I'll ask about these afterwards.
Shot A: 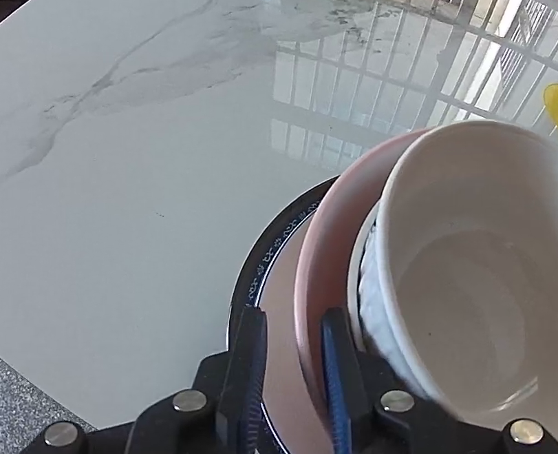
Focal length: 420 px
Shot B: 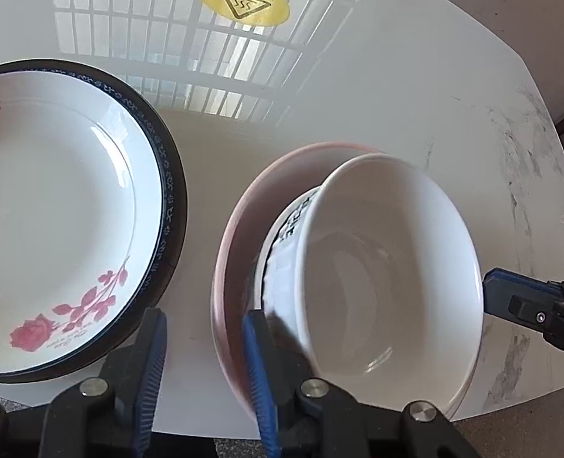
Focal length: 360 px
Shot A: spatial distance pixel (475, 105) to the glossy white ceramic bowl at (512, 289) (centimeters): 21.6
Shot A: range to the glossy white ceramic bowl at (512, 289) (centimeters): 14.8
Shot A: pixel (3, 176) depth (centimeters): 25.2
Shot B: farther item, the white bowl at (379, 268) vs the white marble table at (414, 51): white marble table
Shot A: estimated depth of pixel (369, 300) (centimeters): 10.0
